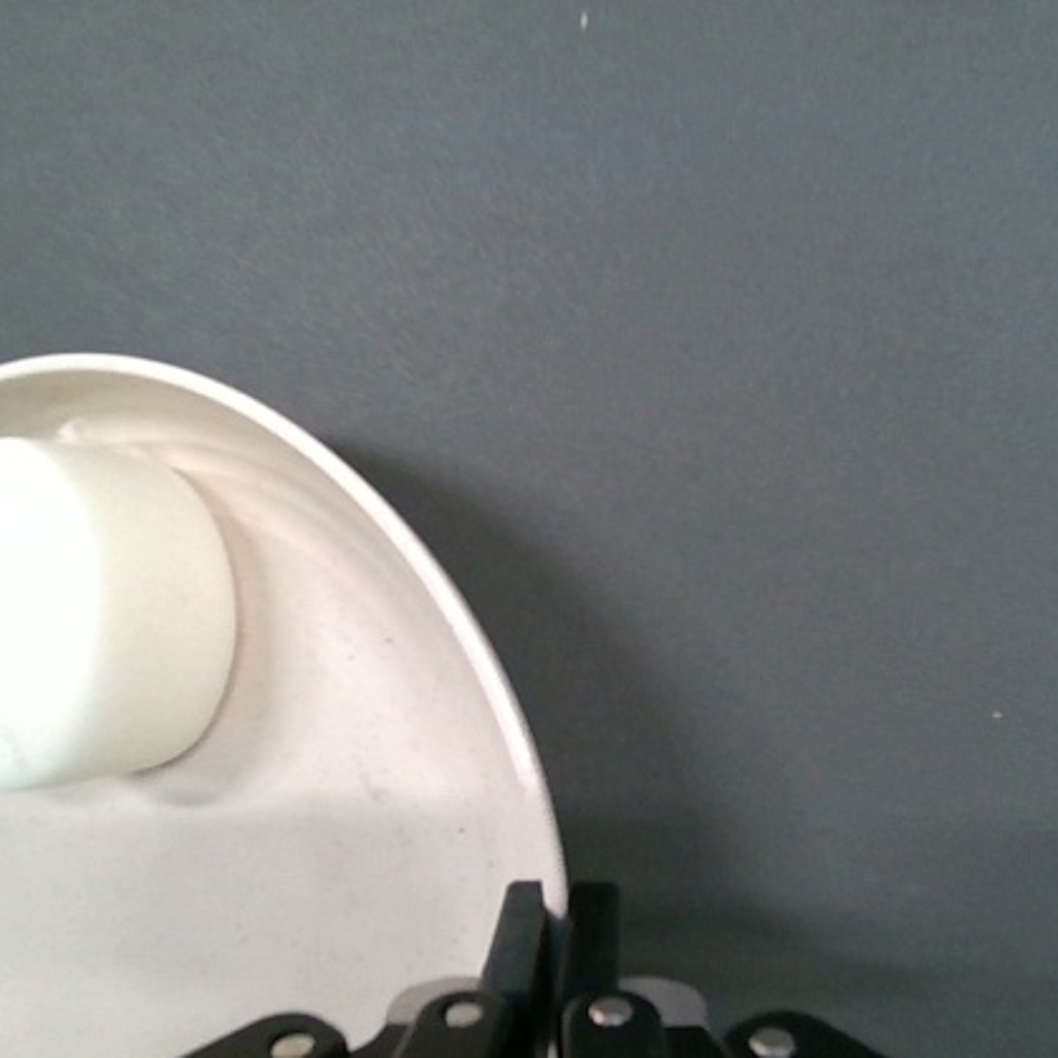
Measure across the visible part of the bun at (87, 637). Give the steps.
True span ≈ 5.4 cm
Opposite edges: (87, 448), (87, 778)
Span in pixels = 778 - 448 = 330 px
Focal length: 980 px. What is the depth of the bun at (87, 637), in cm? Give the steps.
Depth = focal length * true span / span in pixels = 980 * 5.4 / 330 = 16.0 cm
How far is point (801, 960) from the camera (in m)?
0.19
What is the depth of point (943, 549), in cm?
17.7
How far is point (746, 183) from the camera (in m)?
0.18
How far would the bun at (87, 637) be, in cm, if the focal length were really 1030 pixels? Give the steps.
Depth = focal length * true span / span in pixels = 1030 * 5.4 / 330 = 16.9 cm
